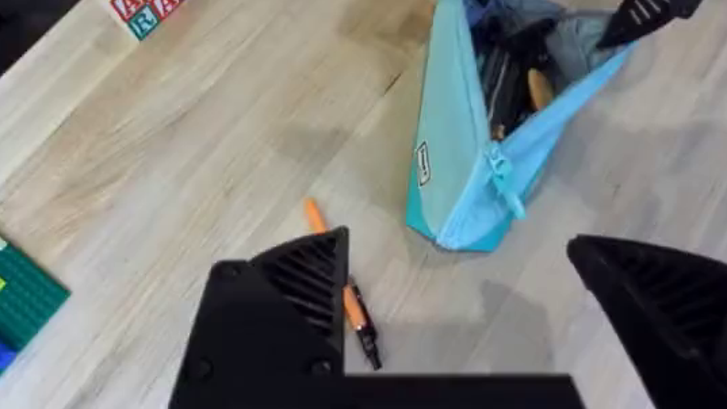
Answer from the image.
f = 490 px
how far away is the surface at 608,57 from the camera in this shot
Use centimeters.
about 37.8 cm
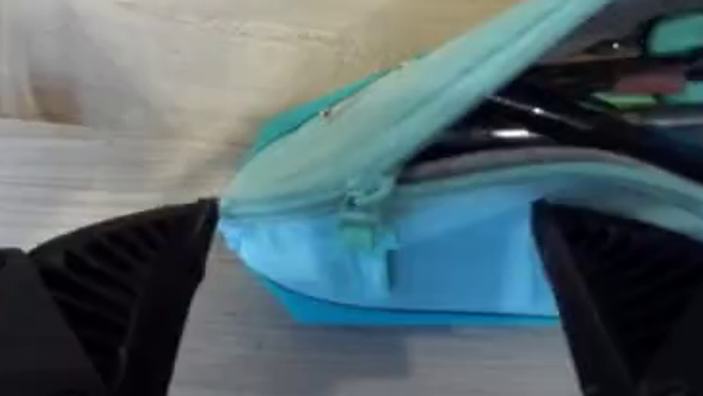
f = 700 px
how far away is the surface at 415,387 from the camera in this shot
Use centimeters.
about 26.6 cm
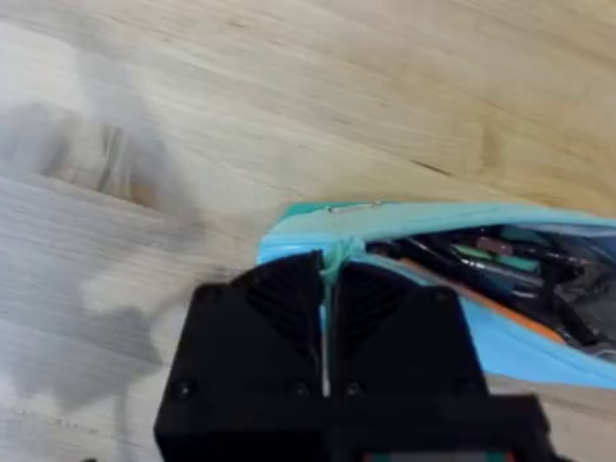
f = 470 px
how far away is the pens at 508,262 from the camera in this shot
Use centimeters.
about 25.7 cm
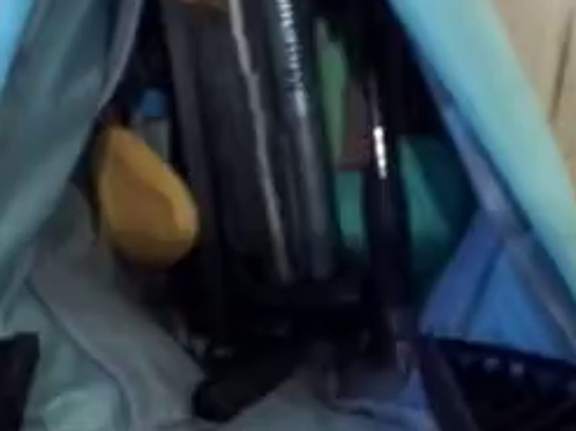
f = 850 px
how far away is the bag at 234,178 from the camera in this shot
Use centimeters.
about 23.0 cm
